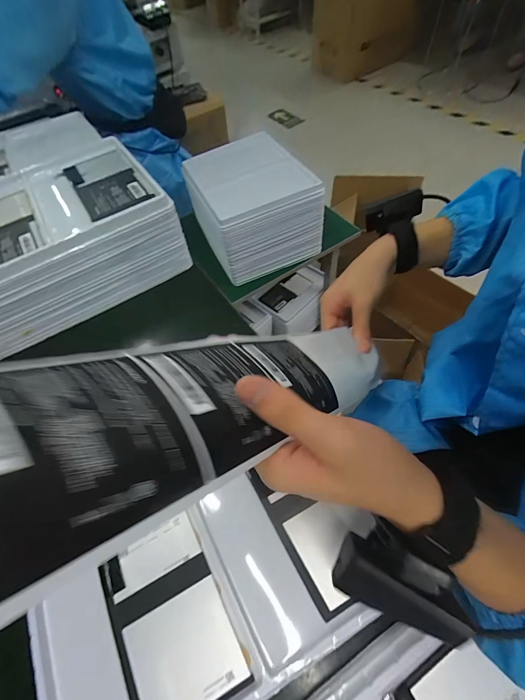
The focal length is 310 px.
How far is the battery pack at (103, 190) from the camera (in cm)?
45.8
